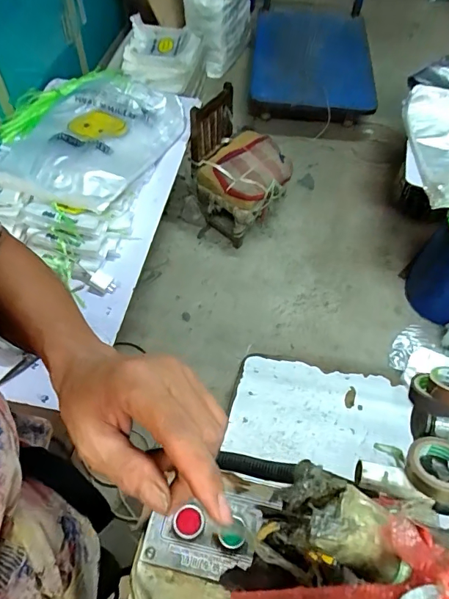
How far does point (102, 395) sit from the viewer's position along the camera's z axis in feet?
0.790

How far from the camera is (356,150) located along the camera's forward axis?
2216mm

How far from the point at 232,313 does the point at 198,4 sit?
1777mm

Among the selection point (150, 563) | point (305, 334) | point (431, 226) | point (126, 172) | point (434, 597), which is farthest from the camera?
point (431, 226)

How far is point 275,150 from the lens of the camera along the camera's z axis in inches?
63.11

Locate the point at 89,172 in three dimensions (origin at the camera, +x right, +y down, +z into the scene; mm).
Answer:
(-382, -360, 1248)

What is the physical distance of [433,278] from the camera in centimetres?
149.7

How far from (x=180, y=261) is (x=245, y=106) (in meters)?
0.968

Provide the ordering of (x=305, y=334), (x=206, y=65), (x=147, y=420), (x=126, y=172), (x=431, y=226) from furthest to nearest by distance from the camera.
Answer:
1. (x=206, y=65)
2. (x=431, y=226)
3. (x=305, y=334)
4. (x=126, y=172)
5. (x=147, y=420)

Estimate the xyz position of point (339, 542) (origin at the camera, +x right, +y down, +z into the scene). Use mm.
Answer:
(53, 113, 205)

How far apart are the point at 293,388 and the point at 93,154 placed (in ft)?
3.144

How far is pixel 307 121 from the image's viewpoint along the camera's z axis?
194.0cm

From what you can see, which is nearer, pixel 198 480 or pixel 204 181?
pixel 198 480

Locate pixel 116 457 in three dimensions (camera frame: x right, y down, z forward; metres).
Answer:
(-0.057, 0.083, 0.233)

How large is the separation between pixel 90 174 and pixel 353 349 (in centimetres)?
103.3

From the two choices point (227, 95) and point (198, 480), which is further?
point (227, 95)

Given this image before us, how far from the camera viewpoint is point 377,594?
0.606ft

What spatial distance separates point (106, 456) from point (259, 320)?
4.281 feet

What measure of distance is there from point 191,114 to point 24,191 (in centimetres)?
63.2

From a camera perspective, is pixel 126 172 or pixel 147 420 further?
pixel 126 172

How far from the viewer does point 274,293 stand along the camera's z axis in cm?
169.5

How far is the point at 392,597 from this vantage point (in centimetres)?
18.1

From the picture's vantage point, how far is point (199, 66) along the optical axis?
97.33 inches
